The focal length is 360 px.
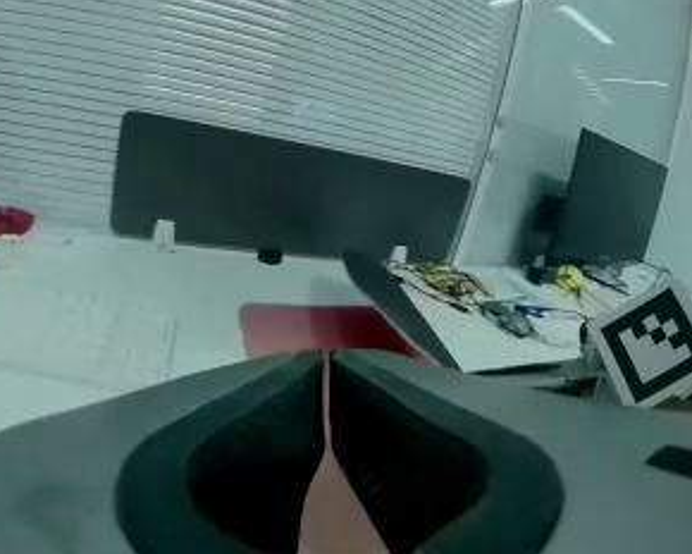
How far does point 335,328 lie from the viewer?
588mm

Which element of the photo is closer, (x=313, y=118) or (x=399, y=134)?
(x=313, y=118)

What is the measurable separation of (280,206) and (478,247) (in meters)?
0.607

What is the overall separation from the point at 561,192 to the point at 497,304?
23.49 inches

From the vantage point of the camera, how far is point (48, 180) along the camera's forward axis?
52.3 cm

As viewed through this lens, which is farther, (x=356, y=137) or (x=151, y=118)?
(x=356, y=137)

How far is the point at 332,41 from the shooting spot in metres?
0.610

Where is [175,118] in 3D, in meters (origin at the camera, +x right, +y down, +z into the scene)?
(-0.297, -0.264, 0.536)

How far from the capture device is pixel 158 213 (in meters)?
0.608

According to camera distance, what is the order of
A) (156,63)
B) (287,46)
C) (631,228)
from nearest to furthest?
(156,63) → (287,46) → (631,228)

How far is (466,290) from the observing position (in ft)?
2.702

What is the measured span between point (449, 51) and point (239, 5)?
0.494m

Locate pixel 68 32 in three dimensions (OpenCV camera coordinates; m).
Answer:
(-0.481, -0.391, 0.414)

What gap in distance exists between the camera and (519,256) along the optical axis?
3.692 feet

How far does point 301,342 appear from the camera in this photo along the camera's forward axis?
1.732 ft

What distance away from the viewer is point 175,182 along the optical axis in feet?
1.937

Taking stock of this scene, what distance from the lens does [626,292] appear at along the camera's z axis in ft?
3.719

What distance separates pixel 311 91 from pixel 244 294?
1.355 feet

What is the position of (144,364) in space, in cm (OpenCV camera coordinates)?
(-22.7, 10.9, 38.9)

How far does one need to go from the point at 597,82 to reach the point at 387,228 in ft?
2.991

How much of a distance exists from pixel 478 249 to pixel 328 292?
21.30 inches

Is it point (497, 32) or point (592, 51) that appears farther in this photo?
point (592, 51)

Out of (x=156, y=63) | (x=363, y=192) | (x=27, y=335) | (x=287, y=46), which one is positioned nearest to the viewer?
(x=27, y=335)
